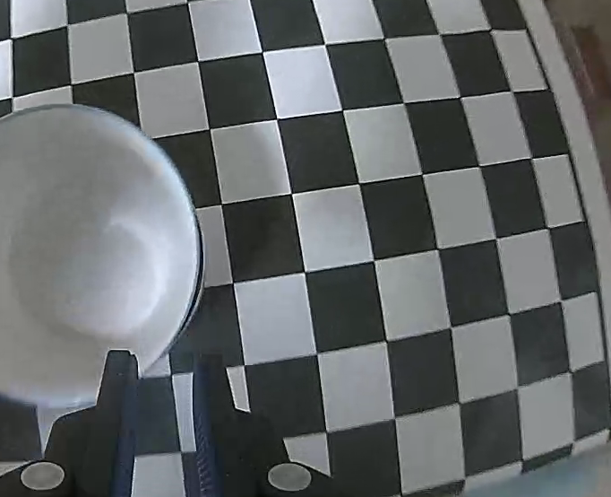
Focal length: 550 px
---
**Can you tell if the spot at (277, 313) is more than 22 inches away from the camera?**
no

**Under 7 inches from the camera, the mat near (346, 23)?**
no

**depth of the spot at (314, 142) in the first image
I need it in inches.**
10.9

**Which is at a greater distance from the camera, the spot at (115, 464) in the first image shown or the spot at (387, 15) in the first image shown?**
spot at (387, 15) in the first image shown

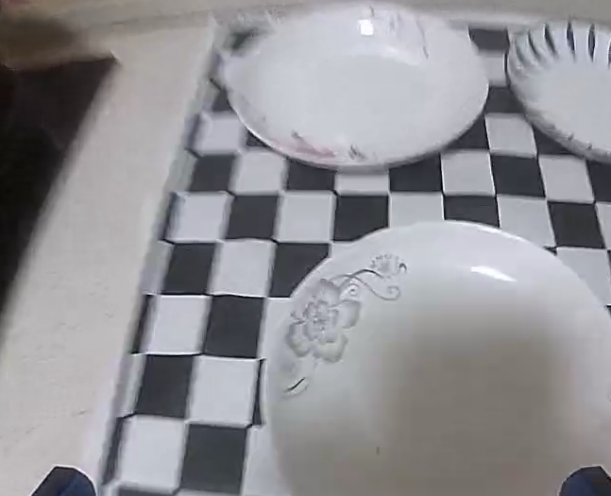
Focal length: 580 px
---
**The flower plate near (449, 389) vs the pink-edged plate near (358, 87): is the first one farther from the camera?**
no

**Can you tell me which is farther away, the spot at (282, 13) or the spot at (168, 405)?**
spot at (282, 13)

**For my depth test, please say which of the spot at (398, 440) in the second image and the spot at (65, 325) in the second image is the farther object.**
spot at (65, 325) in the second image

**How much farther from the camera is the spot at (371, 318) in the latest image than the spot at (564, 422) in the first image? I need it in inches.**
2.5

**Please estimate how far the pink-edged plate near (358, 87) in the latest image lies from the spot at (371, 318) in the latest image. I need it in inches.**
8.4

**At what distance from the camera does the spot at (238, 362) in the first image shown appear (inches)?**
10.2

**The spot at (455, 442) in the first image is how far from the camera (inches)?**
10.6

